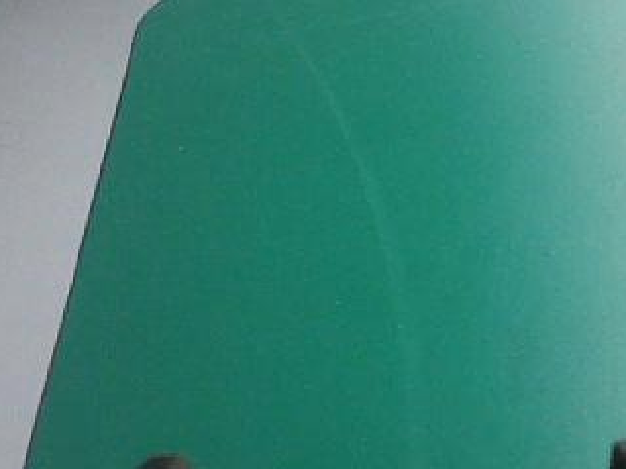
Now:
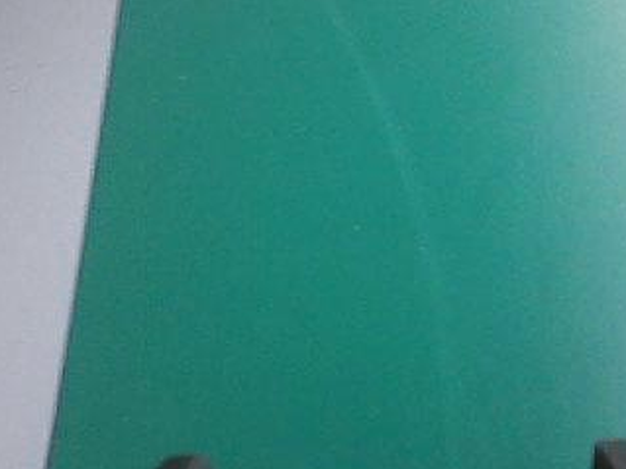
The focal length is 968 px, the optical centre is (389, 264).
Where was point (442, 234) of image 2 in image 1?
[419, 312]
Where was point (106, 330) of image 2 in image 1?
[84, 385]
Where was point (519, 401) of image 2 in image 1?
out of view
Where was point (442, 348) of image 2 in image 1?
[412, 422]
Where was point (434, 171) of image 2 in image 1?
[415, 251]
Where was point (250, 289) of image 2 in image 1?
[229, 353]
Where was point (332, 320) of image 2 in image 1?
[307, 388]
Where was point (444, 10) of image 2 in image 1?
[434, 101]
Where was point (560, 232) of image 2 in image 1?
[532, 317]
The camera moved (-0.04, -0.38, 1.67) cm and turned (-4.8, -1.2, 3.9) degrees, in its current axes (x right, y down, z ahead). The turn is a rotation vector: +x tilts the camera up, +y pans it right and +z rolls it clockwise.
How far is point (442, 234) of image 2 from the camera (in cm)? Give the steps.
In image 1: (419, 312)
Lens distortion: small
With the camera's turn undone = (419, 312) rotated by (4.8, 1.2, -3.9) degrees = (440, 228)
Disparity in y = 228 − 234 = -6 px, too small to triangulate
Depth by eye ≈ 46.3 cm
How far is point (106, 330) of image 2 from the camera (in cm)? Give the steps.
In image 1: (84, 385)
Lens distortion: small
With the camera's turn undone = (84, 385) rotated by (4.8, 1.2, -3.9) degrees = (114, 322)
Disparity in x = 114 − 106 = 8 px, too small to triangulate
Depth by eye ≈ 49.1 cm
